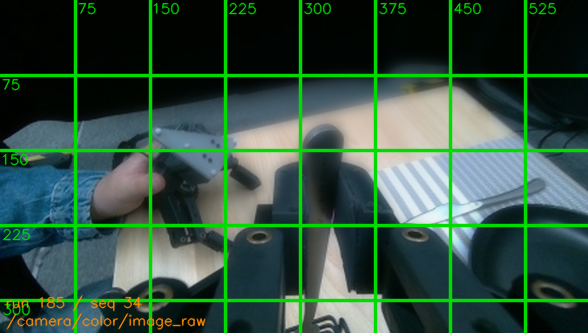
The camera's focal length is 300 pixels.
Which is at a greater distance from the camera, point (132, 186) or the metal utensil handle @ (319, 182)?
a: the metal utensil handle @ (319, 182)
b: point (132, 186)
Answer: b
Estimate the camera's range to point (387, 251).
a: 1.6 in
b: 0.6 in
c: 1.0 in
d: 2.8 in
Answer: d
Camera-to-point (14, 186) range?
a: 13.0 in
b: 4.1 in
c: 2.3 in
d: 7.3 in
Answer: a
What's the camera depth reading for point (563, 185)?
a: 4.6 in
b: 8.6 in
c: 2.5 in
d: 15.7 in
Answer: d
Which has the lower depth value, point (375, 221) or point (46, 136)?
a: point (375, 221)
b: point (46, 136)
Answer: a
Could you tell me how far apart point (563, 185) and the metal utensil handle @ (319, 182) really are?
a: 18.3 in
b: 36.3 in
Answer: a
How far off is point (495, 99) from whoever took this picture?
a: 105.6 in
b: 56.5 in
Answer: b
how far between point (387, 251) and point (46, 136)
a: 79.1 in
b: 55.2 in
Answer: a
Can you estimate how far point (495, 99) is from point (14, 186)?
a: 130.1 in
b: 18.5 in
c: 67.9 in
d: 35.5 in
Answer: c
